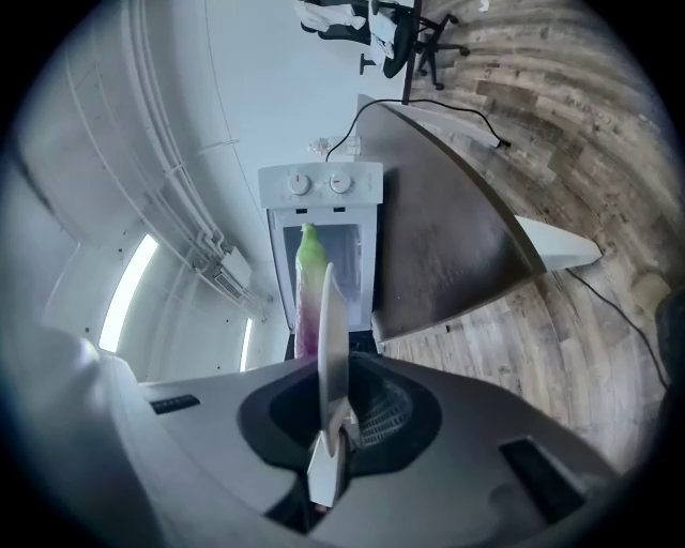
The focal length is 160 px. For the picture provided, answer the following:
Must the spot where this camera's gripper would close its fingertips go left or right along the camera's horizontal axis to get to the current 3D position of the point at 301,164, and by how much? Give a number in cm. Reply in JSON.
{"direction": "left", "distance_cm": 6.9}

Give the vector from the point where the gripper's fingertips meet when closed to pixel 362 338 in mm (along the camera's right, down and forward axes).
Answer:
(57, 128, 306)

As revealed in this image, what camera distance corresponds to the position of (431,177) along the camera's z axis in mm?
162

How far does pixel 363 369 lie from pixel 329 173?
0.30m

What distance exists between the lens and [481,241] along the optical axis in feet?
0.36

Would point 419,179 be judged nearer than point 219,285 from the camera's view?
Yes

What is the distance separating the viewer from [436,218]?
168 mm

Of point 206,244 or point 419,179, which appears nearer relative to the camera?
point 419,179

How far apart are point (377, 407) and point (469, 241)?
14.8 cm

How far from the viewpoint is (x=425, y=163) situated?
0.552 ft

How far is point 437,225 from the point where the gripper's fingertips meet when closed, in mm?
168

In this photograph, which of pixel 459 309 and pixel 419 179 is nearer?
pixel 459 309

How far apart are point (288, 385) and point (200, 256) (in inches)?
132.82

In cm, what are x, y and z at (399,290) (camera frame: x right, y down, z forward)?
(10.2, 3.6, 28.6)

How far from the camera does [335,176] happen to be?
25.6cm

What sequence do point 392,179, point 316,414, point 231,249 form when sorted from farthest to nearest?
1. point 231,249
2. point 392,179
3. point 316,414

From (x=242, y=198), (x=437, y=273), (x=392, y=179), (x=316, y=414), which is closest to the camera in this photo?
(x=316, y=414)

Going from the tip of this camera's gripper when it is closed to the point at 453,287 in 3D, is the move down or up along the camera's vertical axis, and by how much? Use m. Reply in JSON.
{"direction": "up", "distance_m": 0.036}

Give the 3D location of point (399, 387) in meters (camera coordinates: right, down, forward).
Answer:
(0.026, 0.055, 0.064)

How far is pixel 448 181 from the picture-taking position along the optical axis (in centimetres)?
13.6

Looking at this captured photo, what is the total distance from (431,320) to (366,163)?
11.02 inches

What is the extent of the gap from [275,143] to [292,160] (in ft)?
0.99

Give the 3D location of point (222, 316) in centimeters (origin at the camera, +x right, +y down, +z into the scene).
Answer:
(-271.0, 100.8, 304.9)

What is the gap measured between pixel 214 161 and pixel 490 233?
2.83 m

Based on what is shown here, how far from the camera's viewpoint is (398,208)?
26.3cm

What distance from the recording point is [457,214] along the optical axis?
5.25 inches

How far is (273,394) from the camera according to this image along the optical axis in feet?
0.18
